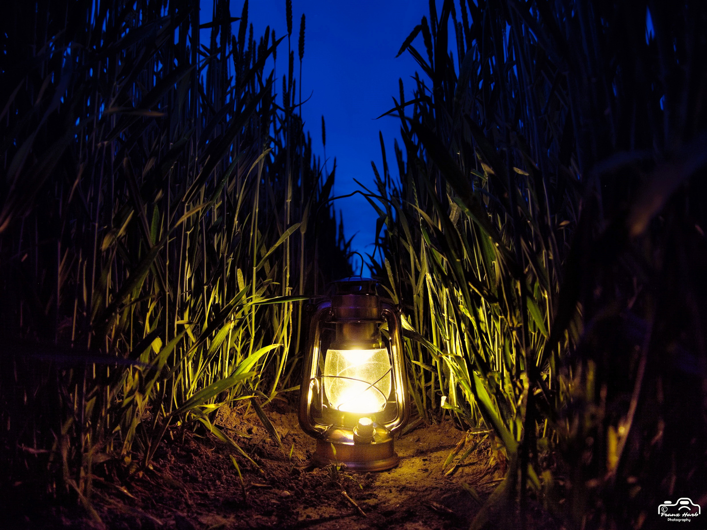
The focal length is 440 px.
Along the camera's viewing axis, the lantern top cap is 22.5 inches out.
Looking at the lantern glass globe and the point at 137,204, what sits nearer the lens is the point at 137,204.
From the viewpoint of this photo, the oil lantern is 23.0 inches away.
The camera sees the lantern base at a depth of 20.6 inches.
